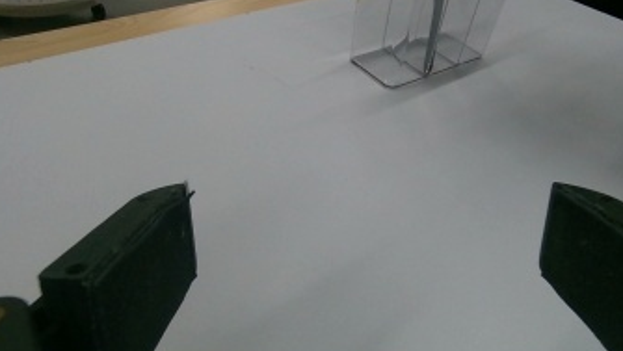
### Depth-wise, which is further back, the box at [428, 17] or the spot at [614, 64]?
The spot at [614, 64] is farther.

### Where along the depth axis is the spot at [278, 56], counting from the camera?
Looks like 0.366 m.

### The spot at [517, 156] is how far from the camera?
Close to 0.284 m.

### Tell me the distance between the spot at [278, 56] and the box at [428, 17].
Approximately 0.135 m.

### distance from camera to the spot at [341, 195]?
Around 0.250 m.

### In this picture, how far from the camera is the spot at [207, 247]?
0.218 m.

### I want to know how far the spot at [112, 134] is from the camera.
Maybe 0.280 m.

### Tell me if the spot at [276, 168] is nearer to the camera than 0.2 m.
No.

